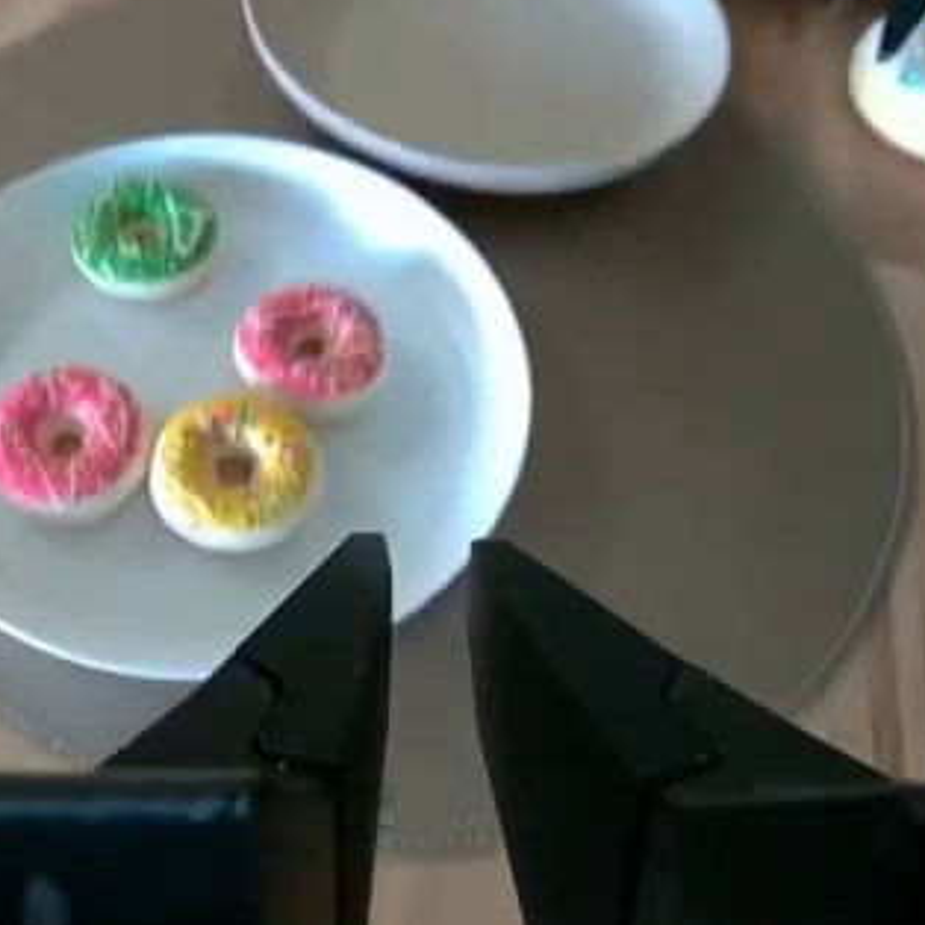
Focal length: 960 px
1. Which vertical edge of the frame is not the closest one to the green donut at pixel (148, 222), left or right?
right
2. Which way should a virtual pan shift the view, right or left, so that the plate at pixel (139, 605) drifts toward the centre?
left
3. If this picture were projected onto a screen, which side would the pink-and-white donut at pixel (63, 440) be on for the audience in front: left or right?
left
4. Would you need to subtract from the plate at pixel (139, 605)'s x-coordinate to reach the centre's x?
no
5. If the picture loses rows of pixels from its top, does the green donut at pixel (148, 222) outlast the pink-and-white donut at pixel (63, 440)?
no
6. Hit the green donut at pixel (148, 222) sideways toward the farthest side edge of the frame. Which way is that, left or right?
right
